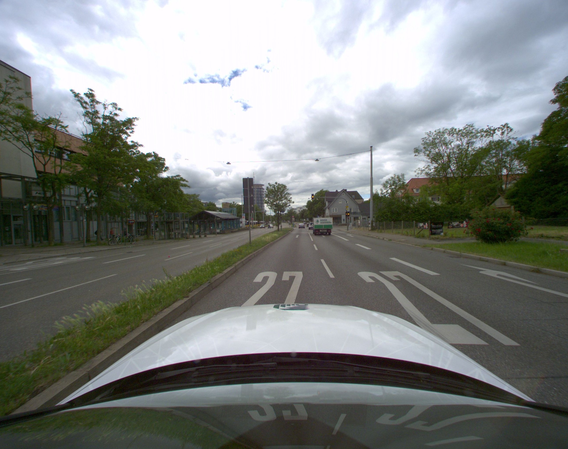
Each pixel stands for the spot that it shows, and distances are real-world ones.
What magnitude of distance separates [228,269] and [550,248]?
430 inches

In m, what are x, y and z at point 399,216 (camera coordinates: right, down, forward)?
(15.03, -0.88, 28.68)

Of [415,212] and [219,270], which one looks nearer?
[219,270]

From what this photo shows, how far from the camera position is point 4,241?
68.6ft

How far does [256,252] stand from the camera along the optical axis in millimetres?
10217

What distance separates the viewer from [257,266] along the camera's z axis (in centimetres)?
756

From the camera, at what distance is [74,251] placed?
1671cm

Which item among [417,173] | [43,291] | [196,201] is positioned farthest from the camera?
[196,201]

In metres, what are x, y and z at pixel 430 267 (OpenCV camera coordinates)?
(4.64, 1.43, 6.90)

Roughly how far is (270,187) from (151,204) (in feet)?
48.6

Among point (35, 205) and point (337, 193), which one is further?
point (337, 193)

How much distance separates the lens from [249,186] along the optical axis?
1243 centimetres

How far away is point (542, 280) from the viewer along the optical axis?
17.0 ft

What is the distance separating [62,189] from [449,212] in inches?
1774

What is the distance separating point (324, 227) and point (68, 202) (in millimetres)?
32936

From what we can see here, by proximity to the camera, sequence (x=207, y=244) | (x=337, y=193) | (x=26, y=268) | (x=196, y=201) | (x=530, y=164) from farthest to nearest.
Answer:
(x=337, y=193) > (x=196, y=201) > (x=530, y=164) > (x=207, y=244) > (x=26, y=268)

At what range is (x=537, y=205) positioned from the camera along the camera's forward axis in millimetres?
22040

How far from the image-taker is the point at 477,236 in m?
10.5

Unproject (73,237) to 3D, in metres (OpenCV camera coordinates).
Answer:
(-28.36, 1.84, 28.14)

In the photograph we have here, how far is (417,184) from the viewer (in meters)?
67.9

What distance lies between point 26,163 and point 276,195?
29976mm

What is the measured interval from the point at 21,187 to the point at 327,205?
221 feet

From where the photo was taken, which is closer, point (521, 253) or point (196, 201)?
point (521, 253)
